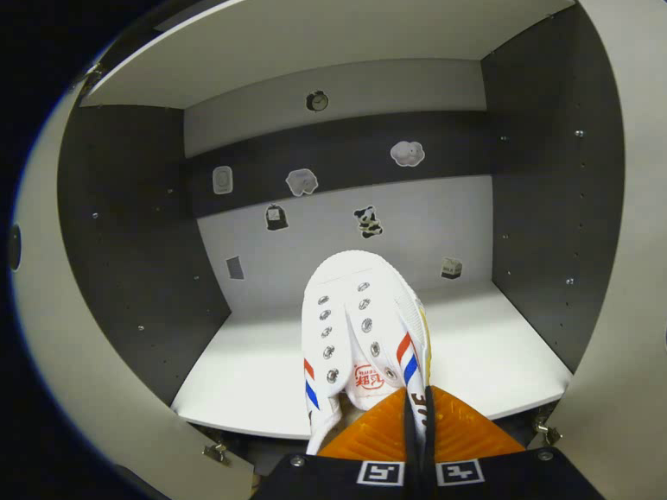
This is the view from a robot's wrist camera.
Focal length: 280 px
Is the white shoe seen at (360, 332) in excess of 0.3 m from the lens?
no
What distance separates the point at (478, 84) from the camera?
Roughly 0.322 m from the viewpoint.
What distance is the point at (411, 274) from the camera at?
Maybe 0.468 m.
